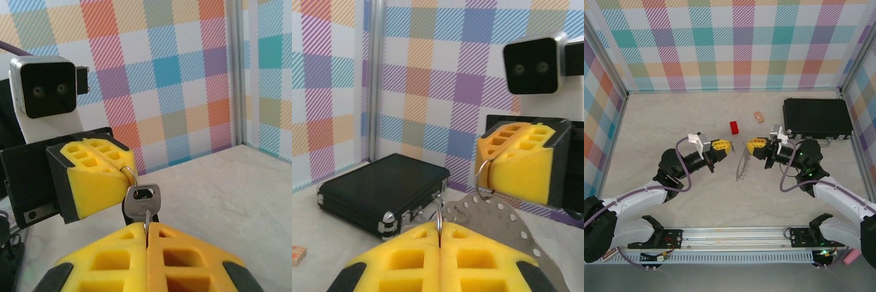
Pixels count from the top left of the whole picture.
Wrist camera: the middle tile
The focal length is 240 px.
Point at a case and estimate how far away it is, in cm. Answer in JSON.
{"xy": [380, 188], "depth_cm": 54.9}
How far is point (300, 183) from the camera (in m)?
0.666
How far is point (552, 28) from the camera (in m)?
0.602
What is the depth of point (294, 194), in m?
0.598
